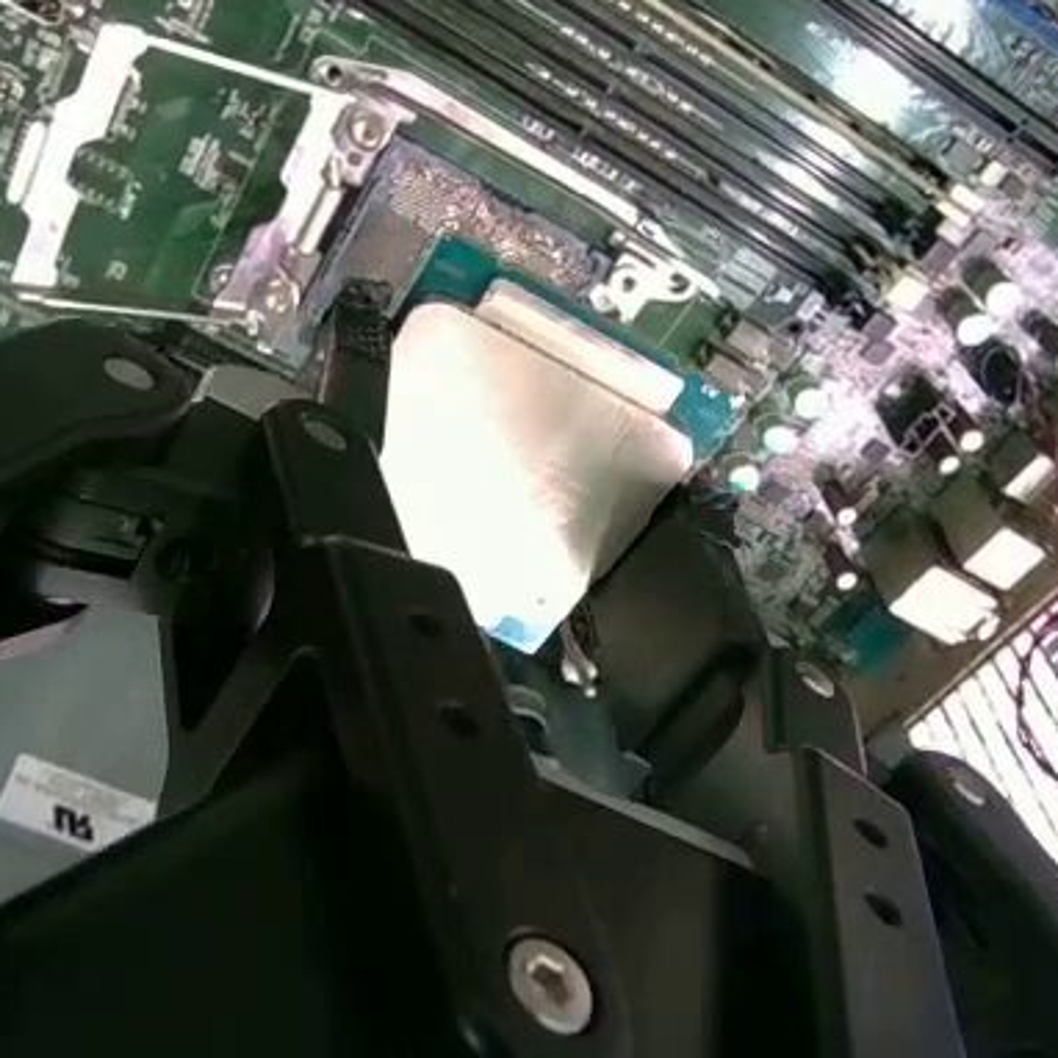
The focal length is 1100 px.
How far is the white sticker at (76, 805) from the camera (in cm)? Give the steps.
Physical size ≈ 1.3 cm
Endpoints: (63, 840), (87, 778)
Apparent size = √((87 - 63)² + (840 - 778)²) = 66 px
Distance = focal length · physical size / apparent size = 1100 · 1.3 / 66 = 21.7 cm
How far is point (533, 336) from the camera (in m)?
0.138
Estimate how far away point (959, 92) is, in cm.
23.5
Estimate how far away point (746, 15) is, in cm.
23.0
